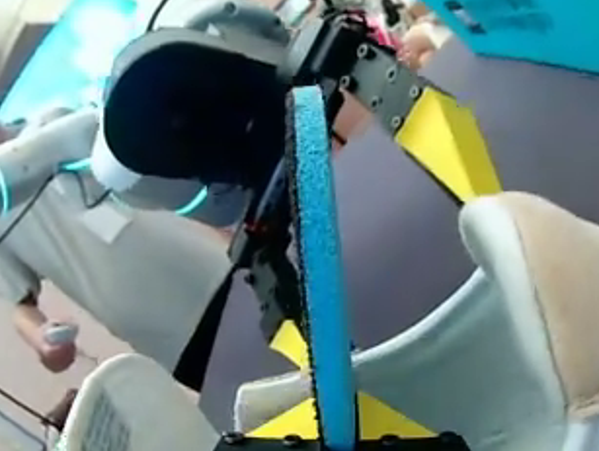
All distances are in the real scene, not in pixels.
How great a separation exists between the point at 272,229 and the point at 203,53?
91mm

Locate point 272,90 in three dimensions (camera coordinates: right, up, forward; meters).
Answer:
(-0.013, 0.063, 0.184)

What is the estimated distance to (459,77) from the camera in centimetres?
51.3

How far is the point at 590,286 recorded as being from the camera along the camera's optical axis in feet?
0.203

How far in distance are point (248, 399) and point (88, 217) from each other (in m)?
0.838

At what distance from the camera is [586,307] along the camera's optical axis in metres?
0.060

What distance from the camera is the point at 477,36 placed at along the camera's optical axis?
1.409 ft

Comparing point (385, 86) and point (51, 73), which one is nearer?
point (385, 86)

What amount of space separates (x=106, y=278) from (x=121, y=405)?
81.2 centimetres

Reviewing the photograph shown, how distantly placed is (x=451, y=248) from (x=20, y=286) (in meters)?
0.915

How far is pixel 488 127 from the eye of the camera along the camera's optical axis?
1.160 feet

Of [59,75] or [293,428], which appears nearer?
[293,428]

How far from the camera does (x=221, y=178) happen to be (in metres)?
0.206

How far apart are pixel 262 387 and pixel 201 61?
0.431 feet

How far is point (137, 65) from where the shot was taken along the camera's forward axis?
0.151 meters

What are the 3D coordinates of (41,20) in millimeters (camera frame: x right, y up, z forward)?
(-3680, 2871, 4411)

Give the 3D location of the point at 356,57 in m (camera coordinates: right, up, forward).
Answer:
(0.021, 0.066, 0.151)

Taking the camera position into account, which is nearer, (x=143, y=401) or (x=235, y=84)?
(x=143, y=401)

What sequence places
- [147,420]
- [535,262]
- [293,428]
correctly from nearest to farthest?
[535,262]
[293,428]
[147,420]

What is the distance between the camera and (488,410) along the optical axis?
0.119 m

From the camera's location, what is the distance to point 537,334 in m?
0.064

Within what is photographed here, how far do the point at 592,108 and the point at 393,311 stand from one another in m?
0.219

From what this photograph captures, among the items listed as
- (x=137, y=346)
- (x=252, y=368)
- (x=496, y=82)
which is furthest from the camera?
(x=137, y=346)
